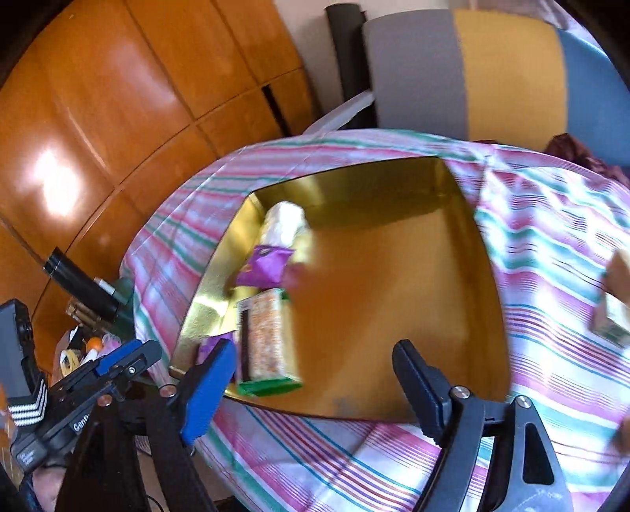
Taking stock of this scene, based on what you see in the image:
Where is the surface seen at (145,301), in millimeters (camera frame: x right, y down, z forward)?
(-307, 48, 363)

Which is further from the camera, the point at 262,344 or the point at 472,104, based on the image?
the point at 472,104

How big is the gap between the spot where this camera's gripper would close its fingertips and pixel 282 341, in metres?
0.095

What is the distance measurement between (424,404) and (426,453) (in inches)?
4.24

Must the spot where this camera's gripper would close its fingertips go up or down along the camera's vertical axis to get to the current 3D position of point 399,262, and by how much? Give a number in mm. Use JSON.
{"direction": "up", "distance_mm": 50}

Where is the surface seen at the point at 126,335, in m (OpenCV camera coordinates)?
(-0.419, 0.135, 0.412)

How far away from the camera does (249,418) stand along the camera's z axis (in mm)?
190

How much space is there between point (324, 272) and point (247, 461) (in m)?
0.209

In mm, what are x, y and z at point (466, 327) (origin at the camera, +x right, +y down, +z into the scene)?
(129, 44, 173)

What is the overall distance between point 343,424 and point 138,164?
37.07 inches

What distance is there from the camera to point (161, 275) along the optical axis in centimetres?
39.7

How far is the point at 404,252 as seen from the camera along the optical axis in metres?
0.242

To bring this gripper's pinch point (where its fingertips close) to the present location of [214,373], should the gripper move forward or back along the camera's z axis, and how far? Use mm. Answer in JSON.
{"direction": "back", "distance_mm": 38}

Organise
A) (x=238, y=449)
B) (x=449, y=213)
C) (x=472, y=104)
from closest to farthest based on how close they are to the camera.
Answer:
(x=238, y=449), (x=449, y=213), (x=472, y=104)

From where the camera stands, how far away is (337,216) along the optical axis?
0.311 metres

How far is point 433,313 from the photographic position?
7.60 inches

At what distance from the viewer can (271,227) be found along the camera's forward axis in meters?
0.294

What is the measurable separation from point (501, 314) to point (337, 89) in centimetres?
140.7

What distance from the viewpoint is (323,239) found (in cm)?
29.5

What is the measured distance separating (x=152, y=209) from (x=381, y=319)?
88.0cm

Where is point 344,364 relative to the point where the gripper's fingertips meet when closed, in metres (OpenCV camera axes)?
(0.025, 0.040, 0.068)

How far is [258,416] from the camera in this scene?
18.9 cm

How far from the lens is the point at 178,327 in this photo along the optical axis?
0.978 feet

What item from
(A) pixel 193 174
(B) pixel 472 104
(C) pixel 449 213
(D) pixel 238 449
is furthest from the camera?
(A) pixel 193 174

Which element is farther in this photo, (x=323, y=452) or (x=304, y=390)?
(x=304, y=390)

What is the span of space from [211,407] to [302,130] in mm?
1357

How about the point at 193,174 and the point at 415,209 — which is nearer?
the point at 415,209
